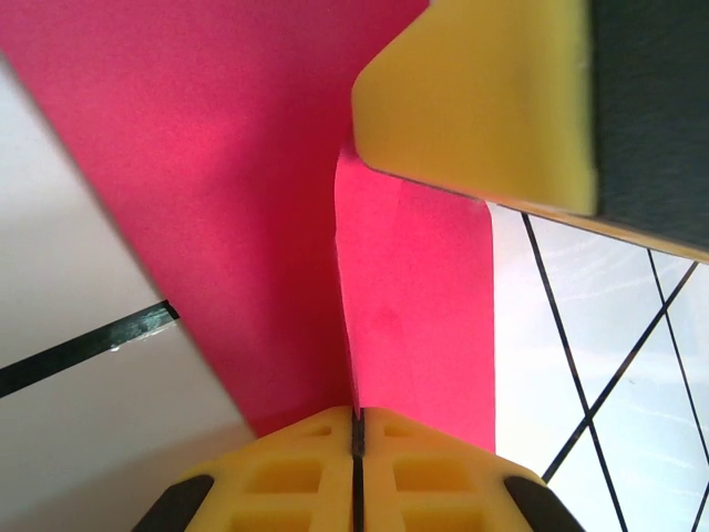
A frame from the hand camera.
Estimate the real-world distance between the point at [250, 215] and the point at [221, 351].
Approx. 0.027 metres
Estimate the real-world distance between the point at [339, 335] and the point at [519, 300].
Approx. 0.076 metres
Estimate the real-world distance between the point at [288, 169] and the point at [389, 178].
Approx. 0.028 metres
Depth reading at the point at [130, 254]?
Approx. 0.077 metres
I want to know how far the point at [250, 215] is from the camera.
Approx. 0.088 metres
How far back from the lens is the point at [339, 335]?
Approx. 0.097 metres
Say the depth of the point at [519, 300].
Approx. 0.145 metres
